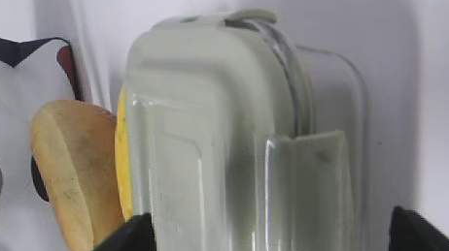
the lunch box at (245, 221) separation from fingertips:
22 mm
